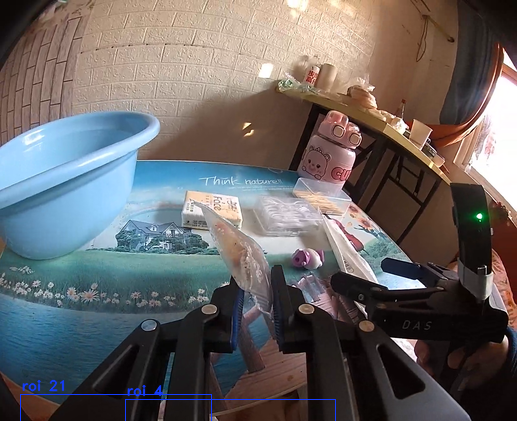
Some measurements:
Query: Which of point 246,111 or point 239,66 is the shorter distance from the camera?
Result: point 239,66
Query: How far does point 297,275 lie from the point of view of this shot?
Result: 18.9 cm
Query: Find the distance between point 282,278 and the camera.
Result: 10.2 cm
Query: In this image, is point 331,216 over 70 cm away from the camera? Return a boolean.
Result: false
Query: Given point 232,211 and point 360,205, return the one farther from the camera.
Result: point 360,205
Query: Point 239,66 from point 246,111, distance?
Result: 21.1 cm
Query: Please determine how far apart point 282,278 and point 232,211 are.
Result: 12.0 cm
